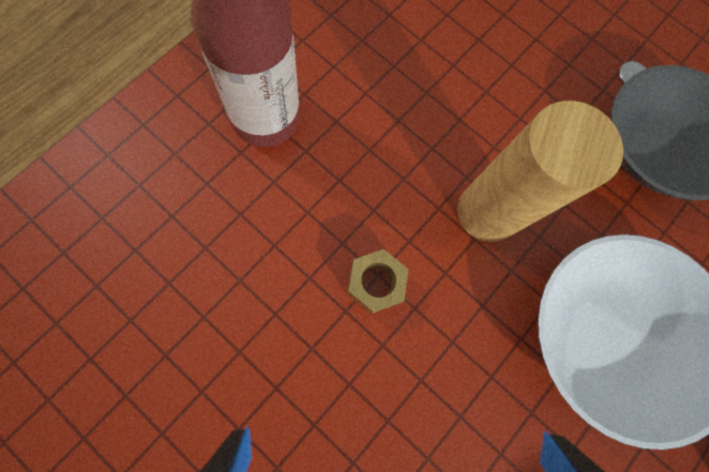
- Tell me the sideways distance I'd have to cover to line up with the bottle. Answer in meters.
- left by 0.057 meters
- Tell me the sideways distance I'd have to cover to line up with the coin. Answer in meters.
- right by 0.187 meters
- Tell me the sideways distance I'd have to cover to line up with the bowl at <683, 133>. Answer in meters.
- right by 0.217 meters
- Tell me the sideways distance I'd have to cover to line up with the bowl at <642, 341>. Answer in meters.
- right by 0.166 meters
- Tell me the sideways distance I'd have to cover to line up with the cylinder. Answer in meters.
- right by 0.070 meters
